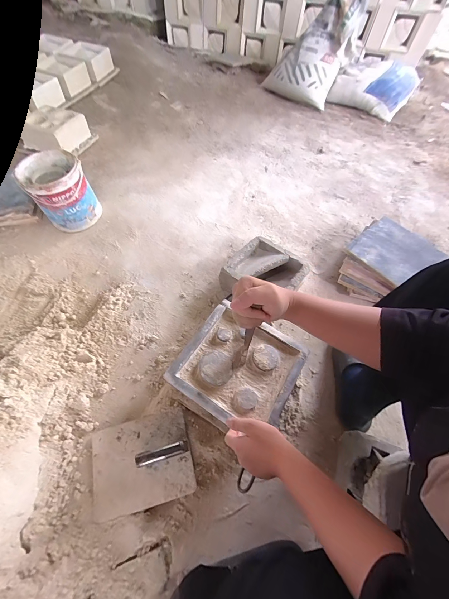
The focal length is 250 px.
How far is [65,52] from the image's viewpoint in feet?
4.18

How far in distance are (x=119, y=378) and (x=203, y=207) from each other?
651 mm

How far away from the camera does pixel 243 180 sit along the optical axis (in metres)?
1.04

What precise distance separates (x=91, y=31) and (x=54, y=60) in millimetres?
578

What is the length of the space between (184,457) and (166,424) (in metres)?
0.08

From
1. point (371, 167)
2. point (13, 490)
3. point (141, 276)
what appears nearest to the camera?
point (13, 490)

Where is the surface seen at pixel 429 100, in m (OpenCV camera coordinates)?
(1.610, -1.559, 1.975)

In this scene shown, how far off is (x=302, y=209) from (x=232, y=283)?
1.723 ft

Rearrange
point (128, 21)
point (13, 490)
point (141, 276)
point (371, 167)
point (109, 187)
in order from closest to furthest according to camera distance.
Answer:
point (13, 490) → point (141, 276) → point (109, 187) → point (371, 167) → point (128, 21)

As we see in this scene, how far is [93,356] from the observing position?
657 mm

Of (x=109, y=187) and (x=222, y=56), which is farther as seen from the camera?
(x=222, y=56)

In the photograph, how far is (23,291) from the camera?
748 mm

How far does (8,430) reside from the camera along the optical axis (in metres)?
0.49

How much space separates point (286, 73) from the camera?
1.39m

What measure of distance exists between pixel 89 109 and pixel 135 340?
1.23 metres

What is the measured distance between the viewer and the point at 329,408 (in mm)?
635

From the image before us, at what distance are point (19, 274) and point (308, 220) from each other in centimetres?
101.4

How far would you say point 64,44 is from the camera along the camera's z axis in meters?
1.31

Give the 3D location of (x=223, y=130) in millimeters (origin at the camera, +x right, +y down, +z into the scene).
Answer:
(-4, -834, 1242)

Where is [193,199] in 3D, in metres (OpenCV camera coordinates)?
(-0.119, -0.380, 0.955)

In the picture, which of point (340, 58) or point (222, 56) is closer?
point (340, 58)

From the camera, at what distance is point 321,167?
1.19 m

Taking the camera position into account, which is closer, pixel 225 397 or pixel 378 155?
pixel 225 397
